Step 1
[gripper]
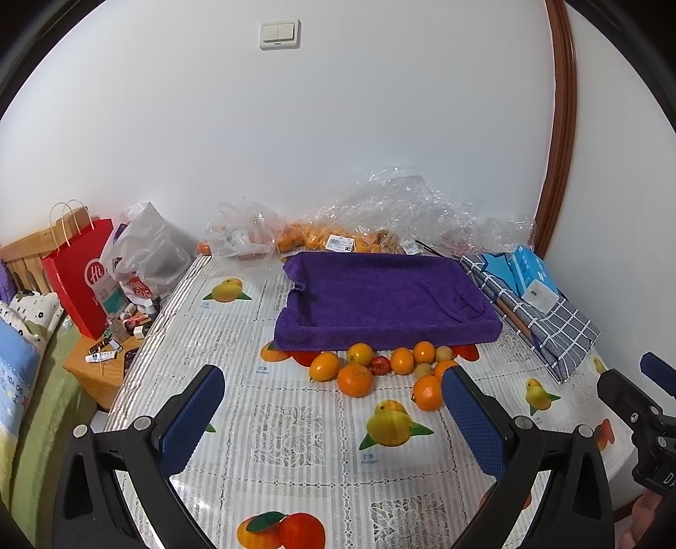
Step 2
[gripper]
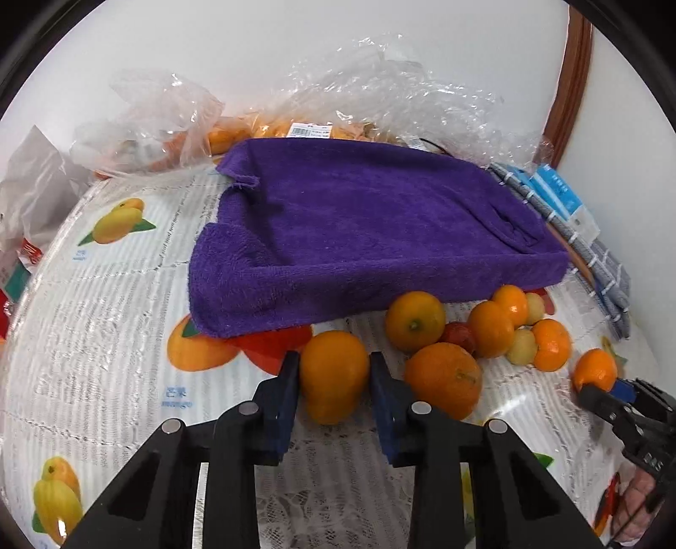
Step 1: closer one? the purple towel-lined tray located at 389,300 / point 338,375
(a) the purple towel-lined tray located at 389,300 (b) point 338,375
b
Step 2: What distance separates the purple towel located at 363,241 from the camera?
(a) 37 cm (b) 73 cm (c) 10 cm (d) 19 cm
d
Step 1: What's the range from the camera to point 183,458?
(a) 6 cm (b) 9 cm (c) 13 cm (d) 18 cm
a
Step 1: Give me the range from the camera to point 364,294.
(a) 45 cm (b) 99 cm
a
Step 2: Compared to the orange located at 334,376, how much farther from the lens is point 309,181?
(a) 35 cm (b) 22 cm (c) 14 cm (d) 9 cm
c
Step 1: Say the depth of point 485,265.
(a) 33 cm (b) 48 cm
b
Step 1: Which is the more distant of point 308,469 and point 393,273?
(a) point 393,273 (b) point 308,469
a
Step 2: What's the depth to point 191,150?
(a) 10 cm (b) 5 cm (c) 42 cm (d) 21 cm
d
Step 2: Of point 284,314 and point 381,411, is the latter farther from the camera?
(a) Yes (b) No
b
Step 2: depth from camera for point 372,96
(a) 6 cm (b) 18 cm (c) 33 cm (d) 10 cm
c
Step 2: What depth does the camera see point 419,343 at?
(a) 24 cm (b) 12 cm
b
